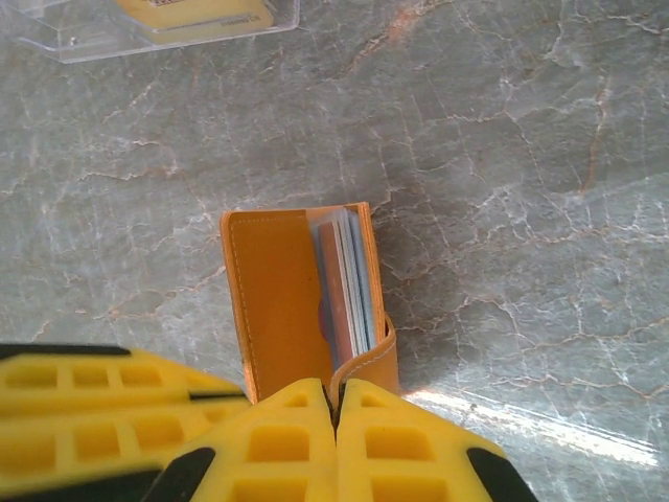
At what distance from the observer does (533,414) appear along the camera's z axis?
172 mm

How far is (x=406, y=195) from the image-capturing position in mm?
185

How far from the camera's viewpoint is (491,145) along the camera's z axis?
0.545 ft

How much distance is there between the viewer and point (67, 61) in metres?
0.28

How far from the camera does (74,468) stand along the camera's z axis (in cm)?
7.3

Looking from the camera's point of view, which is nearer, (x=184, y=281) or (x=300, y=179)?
(x=300, y=179)

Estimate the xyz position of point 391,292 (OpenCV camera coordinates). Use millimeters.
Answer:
(25, 21, 195)

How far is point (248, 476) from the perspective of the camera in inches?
2.21

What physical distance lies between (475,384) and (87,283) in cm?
28.5

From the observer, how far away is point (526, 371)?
0.17 m

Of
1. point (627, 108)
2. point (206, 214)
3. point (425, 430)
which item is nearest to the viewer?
point (425, 430)

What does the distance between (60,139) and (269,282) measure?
0.833 ft

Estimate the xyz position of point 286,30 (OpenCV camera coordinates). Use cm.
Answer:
(-2.6, -10.8, 20.2)

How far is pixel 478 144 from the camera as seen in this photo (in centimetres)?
16.8

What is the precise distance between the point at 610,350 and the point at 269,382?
0.428 feet

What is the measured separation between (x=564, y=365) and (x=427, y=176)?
0.316 ft

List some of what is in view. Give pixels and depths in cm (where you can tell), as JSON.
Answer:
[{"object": "thin credit cards", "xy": [350, 277], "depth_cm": 16.5}, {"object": "clear plastic tray", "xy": [157, 31]}]

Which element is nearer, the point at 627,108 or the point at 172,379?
the point at 172,379
